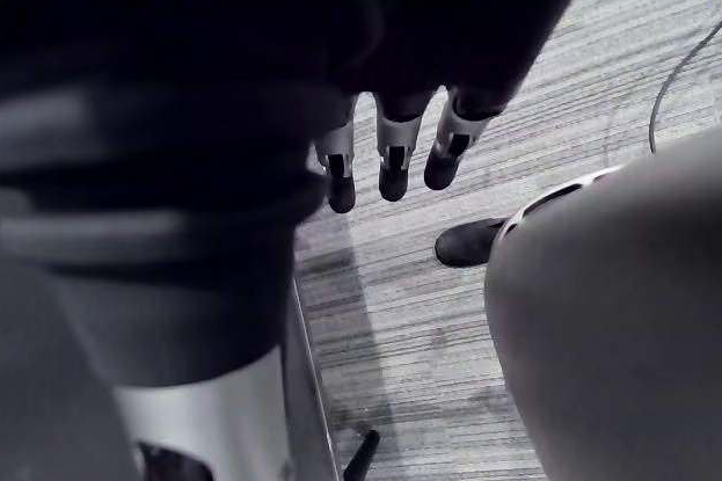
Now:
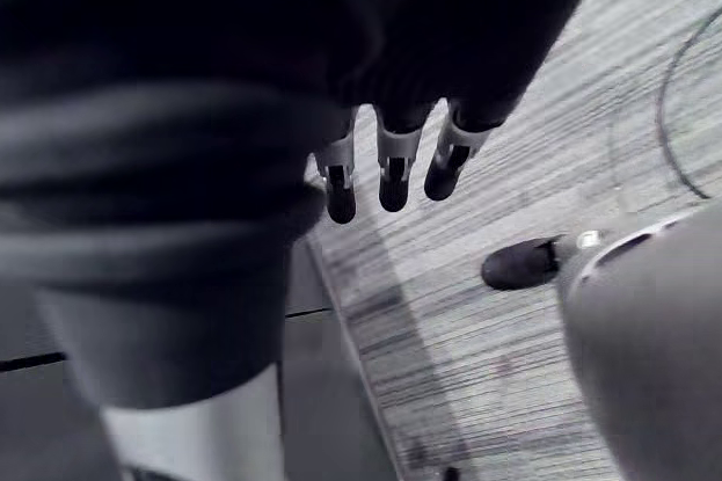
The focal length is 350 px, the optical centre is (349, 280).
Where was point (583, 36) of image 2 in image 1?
[573, 29]
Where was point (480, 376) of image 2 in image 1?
[414, 346]
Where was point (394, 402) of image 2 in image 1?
[327, 364]
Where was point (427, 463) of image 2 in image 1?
[351, 425]
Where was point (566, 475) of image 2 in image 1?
[476, 444]
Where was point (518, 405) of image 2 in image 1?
[445, 376]
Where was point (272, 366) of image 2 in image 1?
on the gripper
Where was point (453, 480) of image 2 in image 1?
[373, 443]
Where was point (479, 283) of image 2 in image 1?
[430, 256]
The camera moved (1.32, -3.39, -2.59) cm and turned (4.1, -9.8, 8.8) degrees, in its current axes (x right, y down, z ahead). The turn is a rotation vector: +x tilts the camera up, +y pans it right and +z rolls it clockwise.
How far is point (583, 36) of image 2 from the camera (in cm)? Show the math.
In image 1: (573, 29)
Lens distortion: small
Without the rotation = (573, 29) rotated by (-4.1, 9.8, -8.8) degrees = (608, 0)
Disparity in y = 0 - 36 = -36 px
Pixels from centre = 0 - 280 = -280 px
Depth = (focal length * move down - pixels from centre * move ahead) / disparity = (350 * (-3.39) - (-280) * (-2.59)) / (-36) = (-1186.5 - 725.2) / (-36) = -1911.7 / (-36) = 53.1 cm
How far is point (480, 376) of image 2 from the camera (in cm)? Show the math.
In image 1: (414, 346)
Lens distortion: small
Without the rotation = (414, 346) rotated by (-4.1, 9.8, -8.8) degrees = (492, 360)
Disparity in y = 360 - 376 = -16 px
Pixels from centre = 360 - 280 = 80 px
Depth = (focal length * move down - pixels from centre * move ahead) / disparity = (350 * (-3.39) - 80 * (-2.59)) / (-16) = (-1186.5 - (-207.2)) / (-16) = -979.3 / (-16) = 61.2 cm
